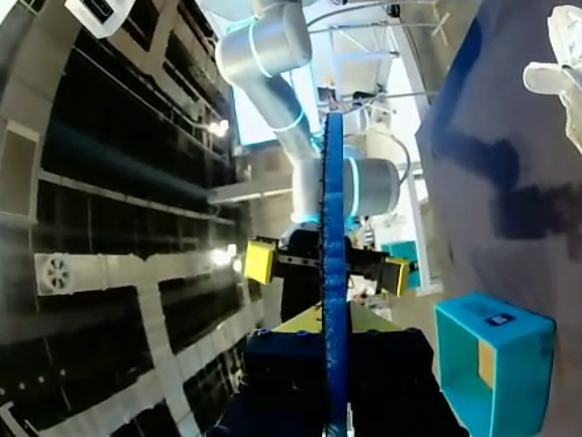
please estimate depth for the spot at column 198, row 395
5.31 metres.
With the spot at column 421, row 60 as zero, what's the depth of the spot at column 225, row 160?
4.58 metres.
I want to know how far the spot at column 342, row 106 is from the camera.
3.74 metres.
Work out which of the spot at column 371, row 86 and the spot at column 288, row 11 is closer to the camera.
The spot at column 288, row 11.
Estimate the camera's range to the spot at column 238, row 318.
7.30 metres.
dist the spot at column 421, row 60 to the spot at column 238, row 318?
7.22 metres.
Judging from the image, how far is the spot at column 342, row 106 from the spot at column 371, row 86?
0.65 metres.
